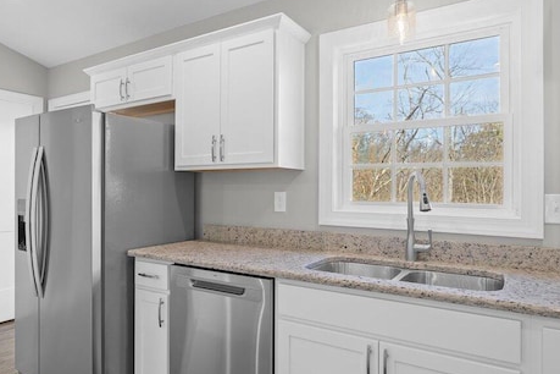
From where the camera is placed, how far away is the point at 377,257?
7.37 feet

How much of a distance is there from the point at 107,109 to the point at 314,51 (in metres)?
1.64

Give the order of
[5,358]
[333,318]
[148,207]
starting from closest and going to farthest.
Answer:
1. [333,318]
2. [148,207]
3. [5,358]

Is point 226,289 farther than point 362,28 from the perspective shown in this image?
No

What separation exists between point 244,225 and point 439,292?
155 cm

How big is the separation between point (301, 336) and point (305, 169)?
3.59ft

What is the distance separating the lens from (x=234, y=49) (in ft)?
7.96

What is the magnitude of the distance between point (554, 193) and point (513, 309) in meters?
0.82

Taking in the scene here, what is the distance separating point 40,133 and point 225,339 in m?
1.65

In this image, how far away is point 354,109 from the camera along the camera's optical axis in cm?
250

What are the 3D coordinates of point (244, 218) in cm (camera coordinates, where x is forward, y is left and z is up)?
(280, 24, -21)

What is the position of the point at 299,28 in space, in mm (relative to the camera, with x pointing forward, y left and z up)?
(2460, -111, 923)

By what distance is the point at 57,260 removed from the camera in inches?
92.1

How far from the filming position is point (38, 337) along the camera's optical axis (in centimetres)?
246

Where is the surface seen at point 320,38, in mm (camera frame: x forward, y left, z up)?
(2527, -238, 888)

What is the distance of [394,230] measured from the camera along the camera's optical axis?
2.27 m

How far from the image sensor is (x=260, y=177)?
274 cm

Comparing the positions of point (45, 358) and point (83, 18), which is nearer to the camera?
point (45, 358)

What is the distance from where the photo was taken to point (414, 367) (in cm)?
153

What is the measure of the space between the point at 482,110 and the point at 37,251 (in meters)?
2.59

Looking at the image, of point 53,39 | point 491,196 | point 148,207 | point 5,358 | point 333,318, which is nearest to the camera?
point 333,318

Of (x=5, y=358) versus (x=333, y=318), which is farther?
(x=5, y=358)

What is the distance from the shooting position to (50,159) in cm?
238
